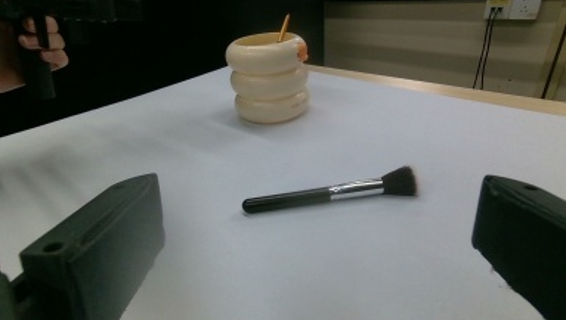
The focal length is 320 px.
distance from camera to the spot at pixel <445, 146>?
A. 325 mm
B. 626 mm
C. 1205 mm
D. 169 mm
A.
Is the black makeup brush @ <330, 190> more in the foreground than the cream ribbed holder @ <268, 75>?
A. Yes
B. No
A.
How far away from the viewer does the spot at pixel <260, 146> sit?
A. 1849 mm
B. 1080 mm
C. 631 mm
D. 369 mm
D.
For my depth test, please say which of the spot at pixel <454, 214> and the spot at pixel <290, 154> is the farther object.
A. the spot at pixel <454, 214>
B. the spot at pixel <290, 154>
B.
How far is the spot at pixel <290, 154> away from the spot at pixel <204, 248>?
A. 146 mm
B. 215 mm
A.
